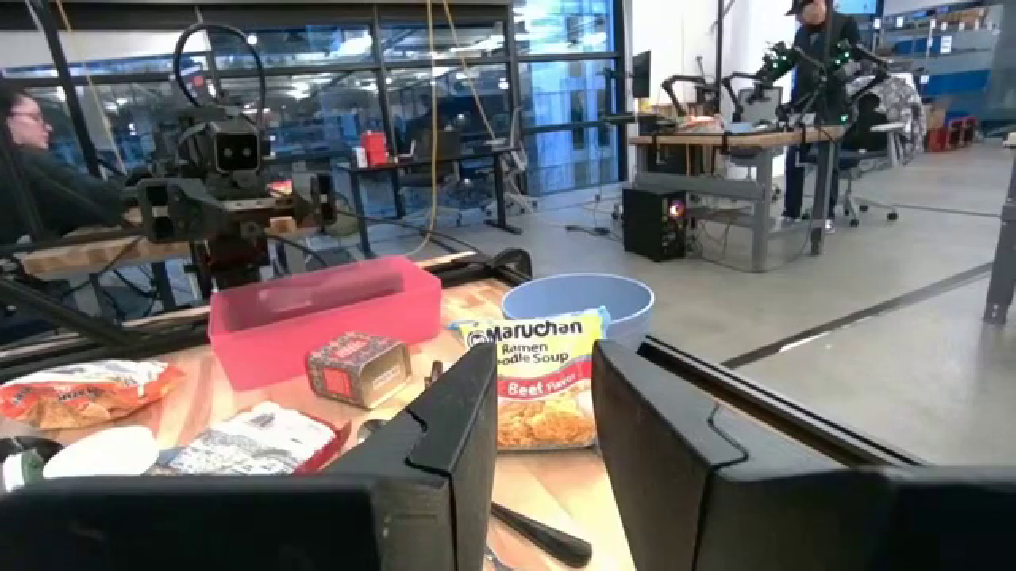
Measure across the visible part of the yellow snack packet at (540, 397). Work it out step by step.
Physical size ≈ 9.9 cm
Edges: (533, 320), (545, 450)
Apparent size = sqrt((545 - 533)^2 + (450 - 320)^2) = 131 px
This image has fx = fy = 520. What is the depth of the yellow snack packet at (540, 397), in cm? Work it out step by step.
Distance = focal length * physical size / apparent size = 520 * 9.9 / 131 = 39.3 cm
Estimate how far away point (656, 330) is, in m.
2.565
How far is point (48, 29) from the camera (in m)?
3.246
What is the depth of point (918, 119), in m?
4.038
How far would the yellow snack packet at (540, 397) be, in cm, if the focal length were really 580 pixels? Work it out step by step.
Distance = focal length * physical size / apparent size = 580 * 9.9 / 131 = 43.8 cm
